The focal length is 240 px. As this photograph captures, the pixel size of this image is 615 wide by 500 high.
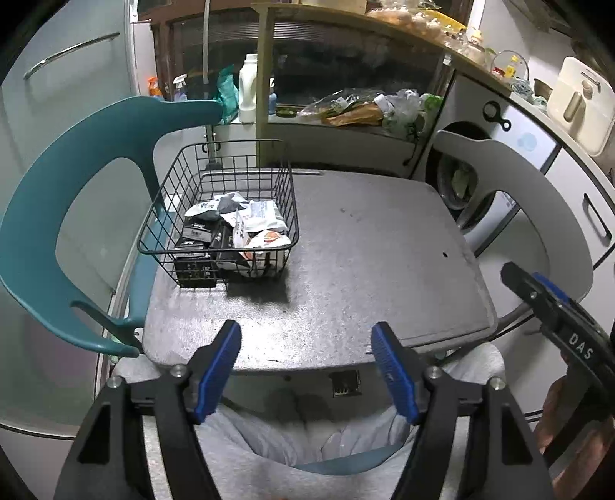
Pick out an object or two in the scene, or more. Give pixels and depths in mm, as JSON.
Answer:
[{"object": "grey table", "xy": [384, 269], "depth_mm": 464}]

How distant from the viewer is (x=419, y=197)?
0.619 m

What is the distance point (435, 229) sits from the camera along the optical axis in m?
0.548

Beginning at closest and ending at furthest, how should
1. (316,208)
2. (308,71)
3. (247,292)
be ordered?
(247,292) → (316,208) → (308,71)

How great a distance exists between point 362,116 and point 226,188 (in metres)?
0.804

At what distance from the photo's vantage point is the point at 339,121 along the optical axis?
993 mm

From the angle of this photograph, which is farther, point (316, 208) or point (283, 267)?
point (316, 208)

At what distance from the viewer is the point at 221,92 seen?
0.831 metres

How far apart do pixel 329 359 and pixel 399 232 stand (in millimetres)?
340

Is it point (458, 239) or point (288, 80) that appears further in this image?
point (288, 80)

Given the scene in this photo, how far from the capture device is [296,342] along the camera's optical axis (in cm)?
35.8

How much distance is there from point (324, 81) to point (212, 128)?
61.0 cm

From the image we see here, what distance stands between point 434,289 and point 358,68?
3.636 feet

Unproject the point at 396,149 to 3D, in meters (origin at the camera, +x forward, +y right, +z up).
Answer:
(1.041, 0.456, 0.559)

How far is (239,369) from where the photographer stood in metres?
0.317

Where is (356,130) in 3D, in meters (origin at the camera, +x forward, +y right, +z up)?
(0.994, 0.237, 0.624)

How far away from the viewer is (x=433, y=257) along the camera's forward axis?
49.4 cm

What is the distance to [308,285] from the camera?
1.402 feet
